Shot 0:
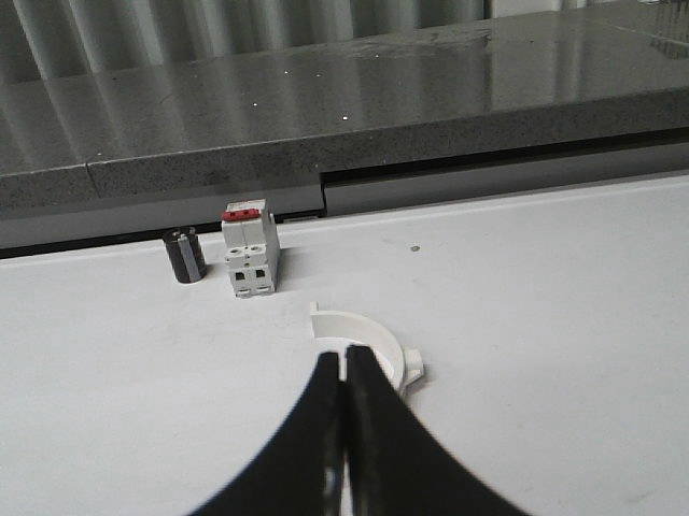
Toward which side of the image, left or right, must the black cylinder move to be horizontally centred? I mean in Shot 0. right
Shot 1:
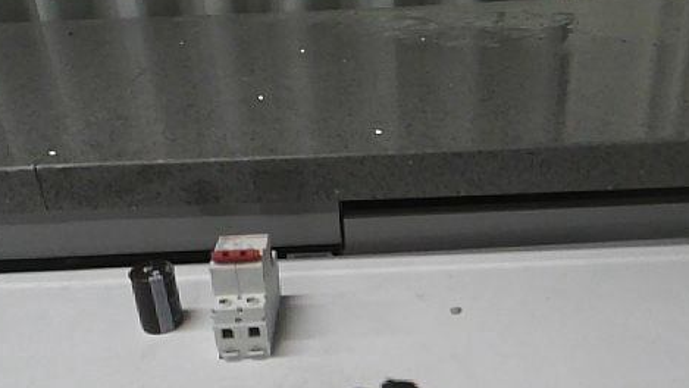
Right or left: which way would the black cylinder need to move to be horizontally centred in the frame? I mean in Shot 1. right
